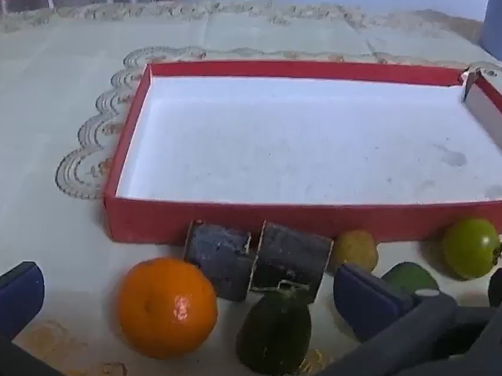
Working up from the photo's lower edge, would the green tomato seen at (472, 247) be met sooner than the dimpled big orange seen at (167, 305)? no
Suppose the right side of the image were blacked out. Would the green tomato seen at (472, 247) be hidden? yes
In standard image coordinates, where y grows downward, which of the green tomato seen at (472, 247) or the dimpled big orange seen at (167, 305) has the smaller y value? the green tomato
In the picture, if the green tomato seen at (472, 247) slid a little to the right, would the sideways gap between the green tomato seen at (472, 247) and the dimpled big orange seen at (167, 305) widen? yes
